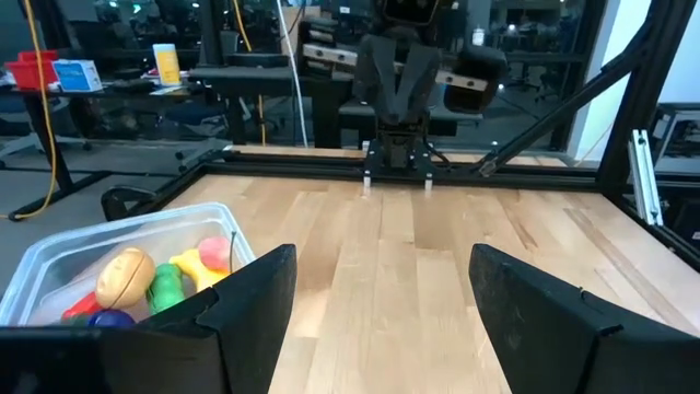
Operator: Of point (x=33, y=278) and point (x=621, y=206), which sits deeper in the scene?
Robot: point (x=621, y=206)
Operator: depth of point (x=442, y=135)
Use cm.
Robot: 89.8 centimeters
Operator: Can you tell how far point (x=12, y=229) is from the camera (cm)?
Robot: 200.0 centimeters
Operator: So how far away from us is point (x=667, y=68) in this picture (cm)?
Robot: 50.6 centimeters
Operator: Who is nearer to the camera, point (x=470, y=172) or point (x=400, y=85)?
Robot: point (x=400, y=85)
